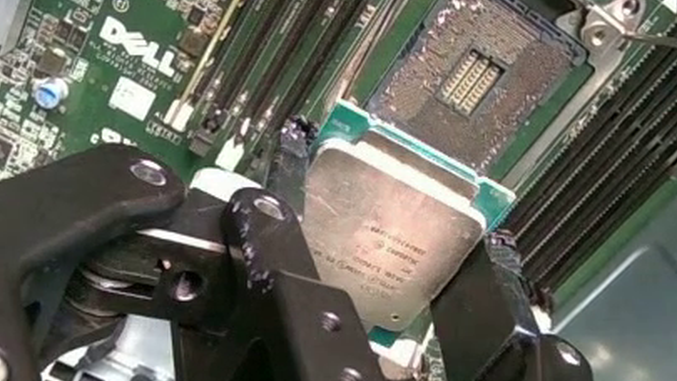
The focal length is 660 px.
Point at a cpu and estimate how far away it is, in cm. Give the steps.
Position in the image: (393, 238)
Endpoints: (307, 179), (456, 270)
Apparent size = sqrt((456 - 307)**2 + (270 - 179)**2) = 175 px
True size ~ 4.1 cm
Distance from the camera = focal length * true size / apparent size = 660 * 4.1 / 175 = 15.5 cm
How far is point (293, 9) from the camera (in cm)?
21.0
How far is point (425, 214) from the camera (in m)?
0.15
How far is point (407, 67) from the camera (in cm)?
21.8
